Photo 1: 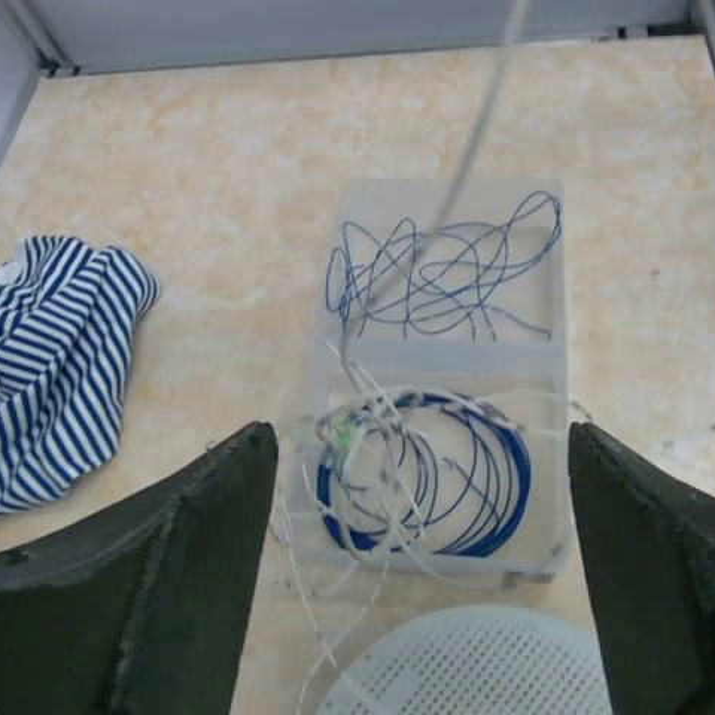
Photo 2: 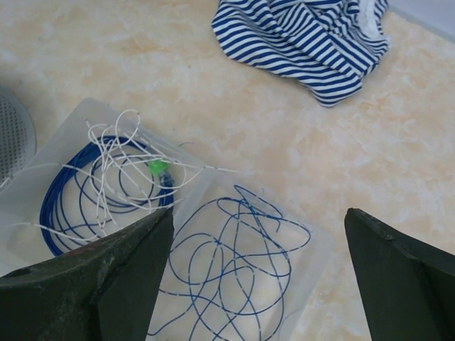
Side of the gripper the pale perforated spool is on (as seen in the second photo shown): left
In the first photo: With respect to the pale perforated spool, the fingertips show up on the left side of the frame.
